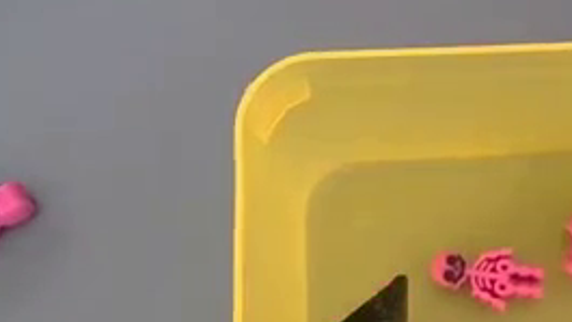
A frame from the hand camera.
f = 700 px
Input: Judging by depth only, is pixel (251, 197) nearer to the viewer than the yellow tray at (281, 212)?
Output: Yep.
Input: How far from the camera would you say pixel (376, 230) is (millimeters)?
Output: 226 millimetres.
Input: How far does pixel (251, 217) lie from the point of view of this shot (millimeters)?
Output: 175 millimetres.
Input: Pixel (119, 24) — depth (millimeters)?
Output: 271 millimetres.
Input: Find the distance between the yellow tray at (281, 212) and pixel (316, 301). (in millimeters)
Output: 34 millimetres.
Input: Say which is nearer to the lens: pixel (26, 249) or pixel (450, 258).
Output: Pixel (450, 258).
Input: How far into the scene is pixel (316, 301), counting from the camera (millimeters)?
Output: 222 millimetres.
Input: Work out how far pixel (376, 230) is from pixel (251, 197). (in millimeters)
Output: 63 millimetres.
